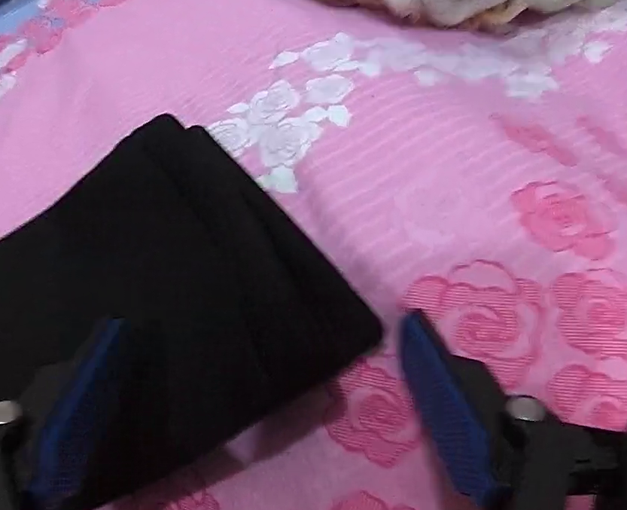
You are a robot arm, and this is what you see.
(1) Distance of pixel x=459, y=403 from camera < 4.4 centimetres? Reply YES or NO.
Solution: NO
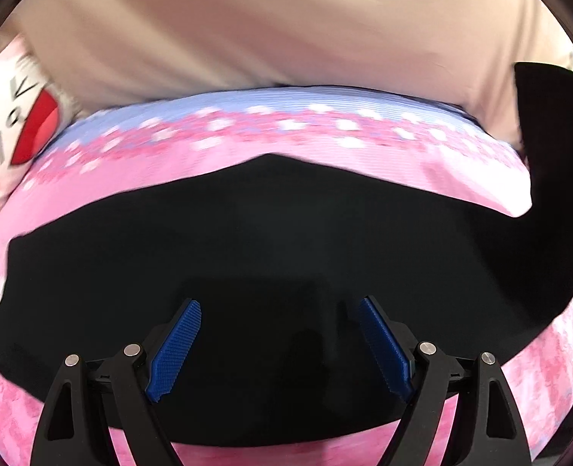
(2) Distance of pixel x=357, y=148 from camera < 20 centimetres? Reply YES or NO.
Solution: NO
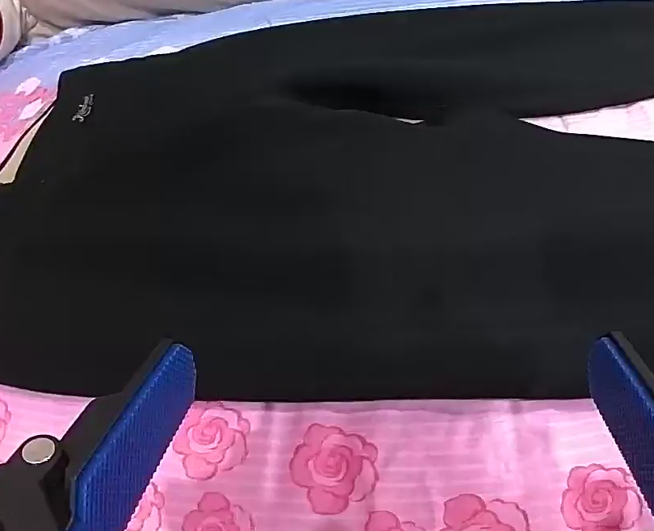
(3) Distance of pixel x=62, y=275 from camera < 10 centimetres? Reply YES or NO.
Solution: NO
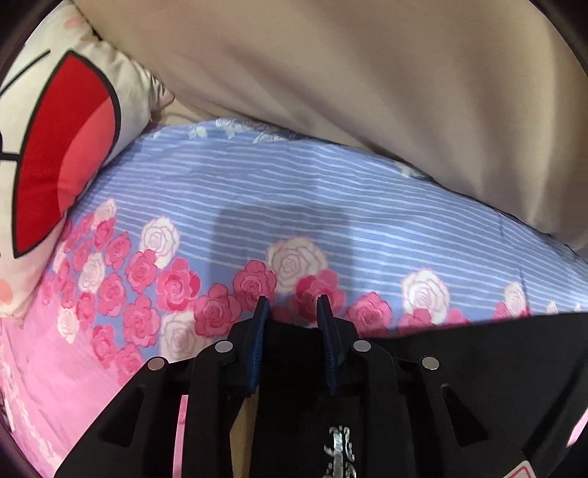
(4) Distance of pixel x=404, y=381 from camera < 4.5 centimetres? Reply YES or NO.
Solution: NO
